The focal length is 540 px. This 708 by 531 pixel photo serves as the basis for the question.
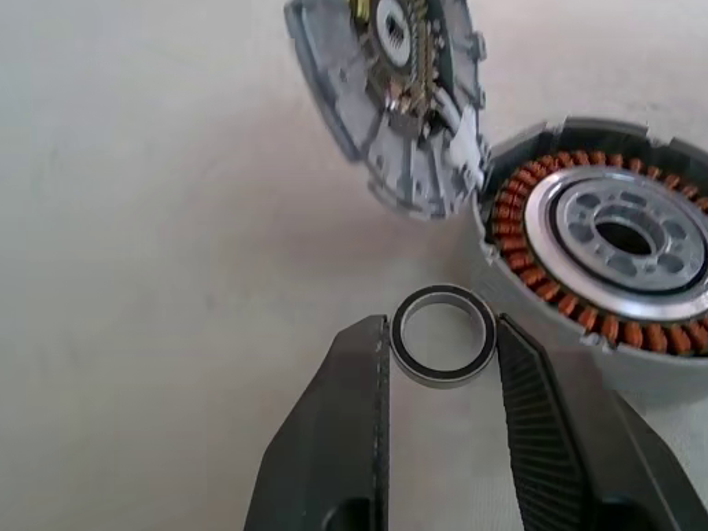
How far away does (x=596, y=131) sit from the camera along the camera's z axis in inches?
7.00

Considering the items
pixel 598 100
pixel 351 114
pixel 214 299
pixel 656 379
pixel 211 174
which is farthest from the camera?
pixel 598 100

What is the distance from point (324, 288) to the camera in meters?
0.16

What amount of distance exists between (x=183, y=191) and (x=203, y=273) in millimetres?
37

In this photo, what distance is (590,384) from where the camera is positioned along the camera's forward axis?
0.231 feet

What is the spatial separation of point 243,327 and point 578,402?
0.10m

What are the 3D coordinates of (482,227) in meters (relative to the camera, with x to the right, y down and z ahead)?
(0.036, -0.011, 0.150)

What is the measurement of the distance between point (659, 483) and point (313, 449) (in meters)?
0.04

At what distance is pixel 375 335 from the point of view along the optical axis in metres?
0.09

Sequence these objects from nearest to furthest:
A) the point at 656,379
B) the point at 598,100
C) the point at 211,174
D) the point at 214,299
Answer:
the point at 656,379, the point at 214,299, the point at 211,174, the point at 598,100

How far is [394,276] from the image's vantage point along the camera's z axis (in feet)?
0.56

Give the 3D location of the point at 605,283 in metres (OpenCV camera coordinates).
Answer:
(0.069, 0.005, 0.145)

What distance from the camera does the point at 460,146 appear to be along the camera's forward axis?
0.486 ft

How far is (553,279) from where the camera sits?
14.6 cm

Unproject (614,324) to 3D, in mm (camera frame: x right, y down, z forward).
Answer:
(66, 15, 134)

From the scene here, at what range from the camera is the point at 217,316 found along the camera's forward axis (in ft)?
0.51

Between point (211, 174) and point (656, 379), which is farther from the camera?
point (211, 174)

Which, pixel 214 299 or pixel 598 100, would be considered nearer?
pixel 214 299

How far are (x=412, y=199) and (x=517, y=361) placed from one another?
0.167 ft

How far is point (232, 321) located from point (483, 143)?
89 millimetres

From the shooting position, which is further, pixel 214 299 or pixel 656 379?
pixel 214 299

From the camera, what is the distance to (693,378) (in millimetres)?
134
